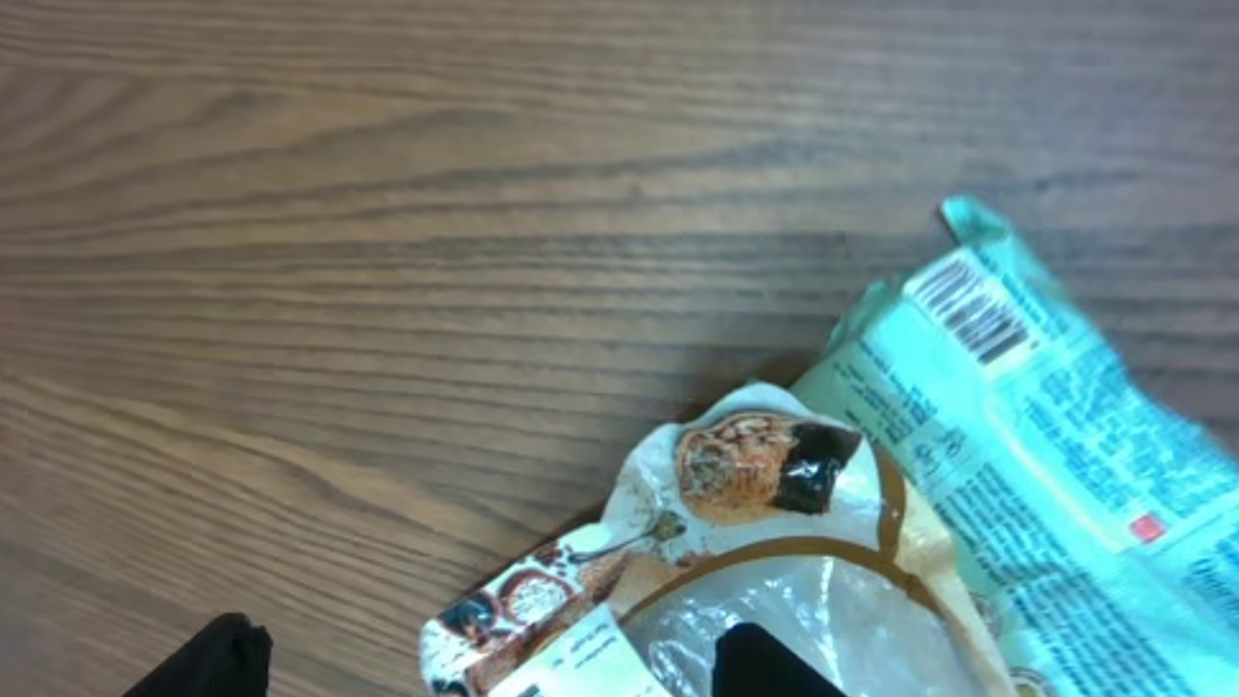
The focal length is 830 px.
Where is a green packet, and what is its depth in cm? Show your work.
Position in the image: (1145, 568)
Opposite edges: (1002, 646), (1209, 437)
Span in pixels = √((1209 - 1002)² + (646 - 437)²) = 294 px
Actual span ≈ 6.1 cm
Depth = focal length × actual span / span in pixels = 830 × 6.1 / 294 = 17.2 cm
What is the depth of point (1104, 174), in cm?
19.6
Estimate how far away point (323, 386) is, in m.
0.28
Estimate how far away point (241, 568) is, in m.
0.30
